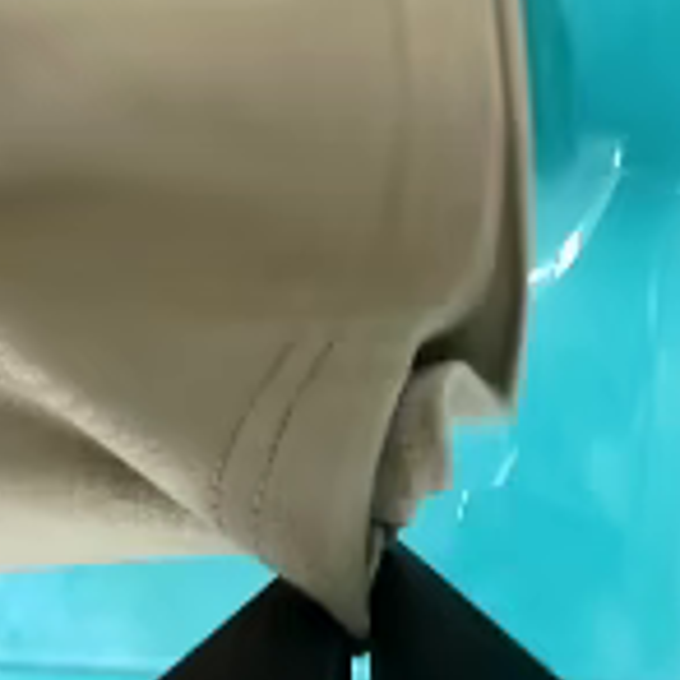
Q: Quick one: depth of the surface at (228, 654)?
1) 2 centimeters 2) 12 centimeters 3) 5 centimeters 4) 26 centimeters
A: 2
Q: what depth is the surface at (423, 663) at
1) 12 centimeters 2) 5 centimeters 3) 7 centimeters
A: 1
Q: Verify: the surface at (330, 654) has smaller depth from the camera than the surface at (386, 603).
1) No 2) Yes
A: 2
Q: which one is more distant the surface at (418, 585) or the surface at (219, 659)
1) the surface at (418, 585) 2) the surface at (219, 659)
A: 1
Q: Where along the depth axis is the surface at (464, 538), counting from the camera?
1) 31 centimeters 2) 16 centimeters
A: 1
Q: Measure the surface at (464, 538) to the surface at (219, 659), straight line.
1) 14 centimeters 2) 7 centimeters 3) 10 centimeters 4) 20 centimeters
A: 4
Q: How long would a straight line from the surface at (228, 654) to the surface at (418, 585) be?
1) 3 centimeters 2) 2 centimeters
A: 1
